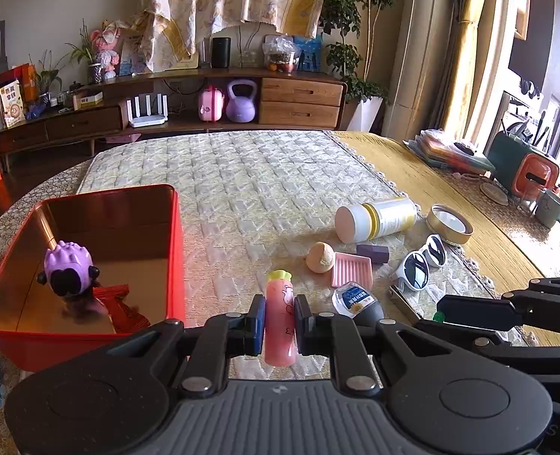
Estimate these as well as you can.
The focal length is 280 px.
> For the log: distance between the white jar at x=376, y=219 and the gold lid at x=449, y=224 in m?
They're about 0.149 m apart.
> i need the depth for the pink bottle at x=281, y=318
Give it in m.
The pink bottle at x=281, y=318 sits about 0.138 m away.
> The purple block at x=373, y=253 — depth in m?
The camera is 0.301 m from the purple block at x=373, y=253.
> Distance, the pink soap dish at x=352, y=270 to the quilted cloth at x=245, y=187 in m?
0.205 m
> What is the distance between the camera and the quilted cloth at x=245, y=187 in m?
Its depth is about 0.411 m.
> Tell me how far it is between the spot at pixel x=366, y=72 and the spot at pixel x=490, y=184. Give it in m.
approx 1.404 m
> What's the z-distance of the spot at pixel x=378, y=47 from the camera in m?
Somewhere near 1.524 m.
